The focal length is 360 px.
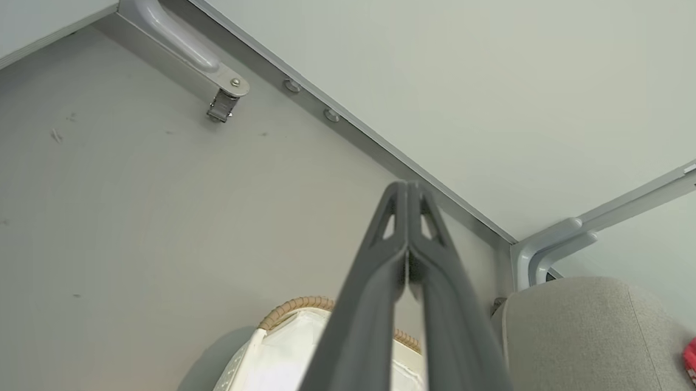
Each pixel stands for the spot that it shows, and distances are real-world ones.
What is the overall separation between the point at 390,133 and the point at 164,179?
435 millimetres

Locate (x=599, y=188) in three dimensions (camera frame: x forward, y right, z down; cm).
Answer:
(72.3, 55.9, -1.6)

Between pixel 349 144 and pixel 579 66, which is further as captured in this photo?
pixel 349 144

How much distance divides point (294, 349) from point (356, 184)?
428mm

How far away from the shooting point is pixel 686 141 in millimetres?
598

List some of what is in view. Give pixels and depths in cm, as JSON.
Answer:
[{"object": "seat", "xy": [587, 363], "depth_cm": 47.8}]

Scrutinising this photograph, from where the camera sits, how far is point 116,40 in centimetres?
65.2

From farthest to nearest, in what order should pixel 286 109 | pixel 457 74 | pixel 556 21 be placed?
pixel 286 109
pixel 457 74
pixel 556 21

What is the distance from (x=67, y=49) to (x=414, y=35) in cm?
55.7

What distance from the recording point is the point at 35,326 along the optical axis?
1.342 feet

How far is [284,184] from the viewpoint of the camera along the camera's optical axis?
69.3 cm

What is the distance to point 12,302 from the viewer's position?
0.41 m

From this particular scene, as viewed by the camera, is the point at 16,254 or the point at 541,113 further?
the point at 541,113

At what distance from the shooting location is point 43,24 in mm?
466

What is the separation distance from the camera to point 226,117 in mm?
658

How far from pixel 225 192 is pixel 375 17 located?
1.290 ft

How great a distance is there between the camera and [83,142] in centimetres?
53.8

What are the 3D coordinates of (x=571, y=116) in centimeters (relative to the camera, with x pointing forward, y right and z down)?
(63.6, 43.0, -15.3)
